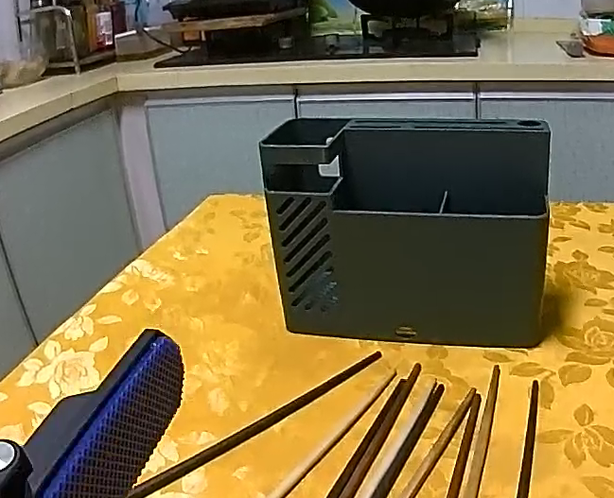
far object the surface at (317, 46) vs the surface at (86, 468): the surface at (317, 46)
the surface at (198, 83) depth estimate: 1.2 meters
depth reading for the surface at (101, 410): 0.1 meters
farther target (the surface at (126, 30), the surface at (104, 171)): the surface at (126, 30)
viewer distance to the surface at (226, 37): 1.4 meters
